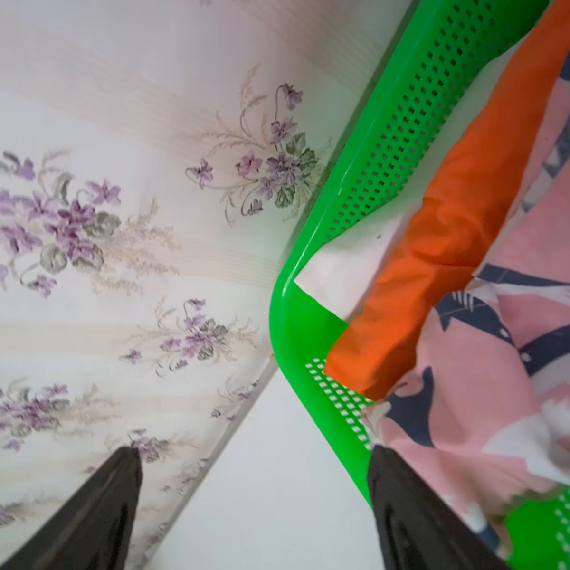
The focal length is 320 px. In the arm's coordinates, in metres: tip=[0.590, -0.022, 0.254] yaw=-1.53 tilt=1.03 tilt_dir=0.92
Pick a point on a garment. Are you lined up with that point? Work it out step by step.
Garment: pixel (551, 384)
Going straight down, the gripper lands at: (434, 403)
Offset right in the image ≈ 0.044 m
Offset up in the image ≈ 0.012 m
Image right, in the arm's axes = (cos(yaw), sin(yaw)) = (cos(-1.53), sin(-1.53)) = (0.041, -0.999)
Image up, in the arm's axes = (-sin(yaw), cos(yaw)) = (0.999, 0.041)
Move = offset right × image right + offset up × image up = 0.044 × (0.041, -0.999) + 0.012 × (0.999, 0.041) = (0.014, -0.043) m
Goal = tip + move = (0.590, -0.022) + (0.014, -0.043) = (0.604, -0.065) m
Length of the move = √(0.014² + (-0.043)²) = 0.045 m
Lined up (within 0.02 m)? 0.045 ≥ 0.02, so no
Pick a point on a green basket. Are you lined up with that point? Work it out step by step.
Green basket: pixel (422, 72)
Going straight down, the gripper lands at: (434, 403)
Offset right in the image ≈ -0.013 m
Offset up in the image ≈ 0.211 m
Image right, in the arm's axes = (cos(yaw), sin(yaw)) = (cos(-1.53), sin(-1.53)) = (0.041, -0.999)
Image up, in the arm's axes = (-sin(yaw), cos(yaw)) = (0.999, 0.041)
Move = offset right × image right + offset up × image up = -0.013 × (0.041, -0.999) + 0.211 × (0.999, 0.041) = (0.210, 0.022) m
Goal = tip + move = (0.590, -0.022) + (0.210, 0.022) = (0.800, 0.000) m
Length of the move = √(0.210² + 0.022²) = 0.211 m
Lined up (within 0.02 m)? 0.211 ≥ 0.02, so no
